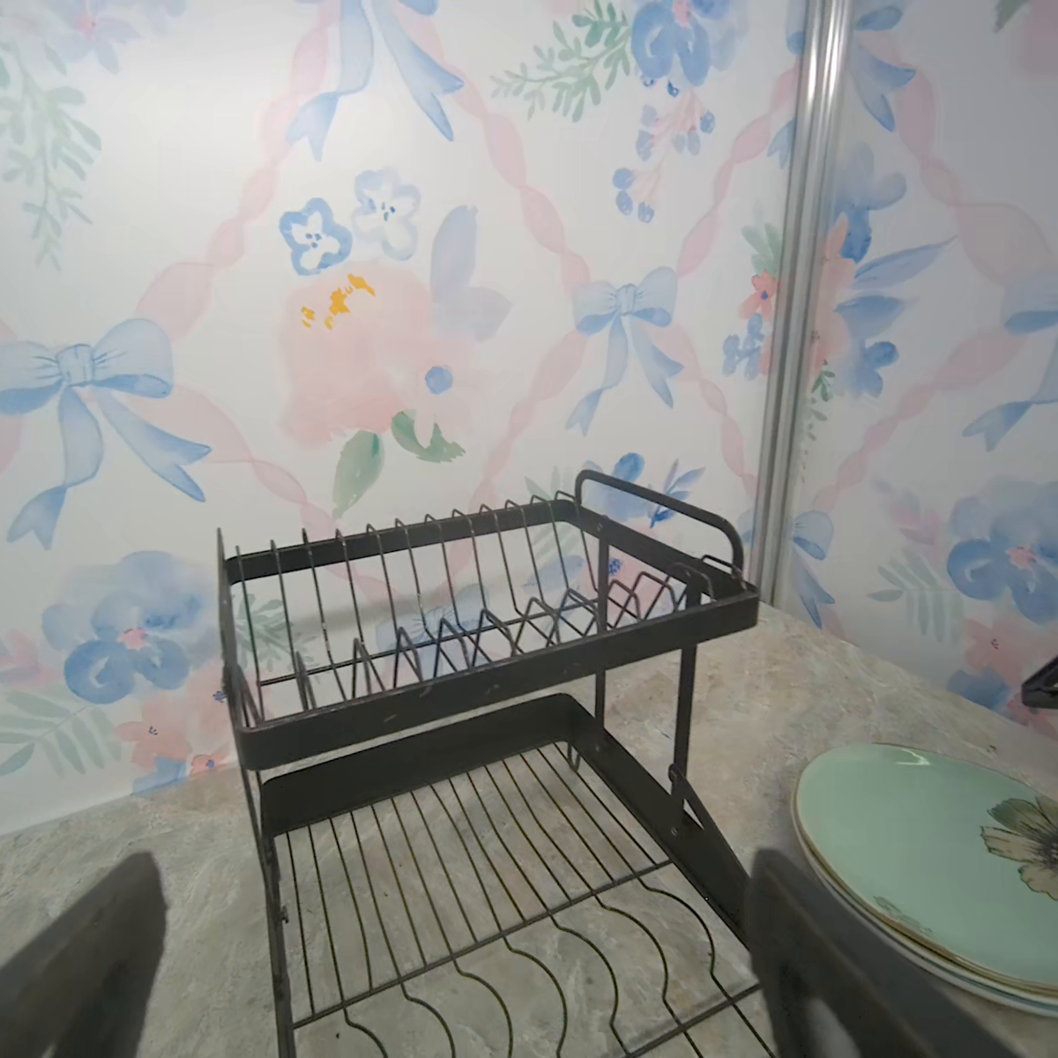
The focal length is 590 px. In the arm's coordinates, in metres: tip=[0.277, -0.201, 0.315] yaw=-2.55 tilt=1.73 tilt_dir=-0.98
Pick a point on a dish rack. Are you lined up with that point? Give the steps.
Dish rack: at (506, 901)
Spot straight below the gripper: below the image
Gap right in the image ≈ 0.026 m
Gap up in the image ≈ 0.265 m
Image right, in the arm's axes = (cos(yaw), sin(yaw)) = (cos(-2.55), sin(-2.55)) = (-0.830, -0.558)
Image up, in the arm's axes = (-sin(yaw), cos(yaw)) = (0.558, -0.830)
Move = gap right × image right + gap up × image up = 0.026 × (-0.830, -0.558) + 0.265 × (0.558, -0.830) = (0.126, -0.234) m
New position = tip + move = (0.277, -0.201) + (0.126, -0.234) = (0.403, -0.435) m
Length of the move = √(0.126² + (-0.234)²) = 0.266 m
Lined up (within 0.02 m)? 0.266 ≥ 0.02, so no
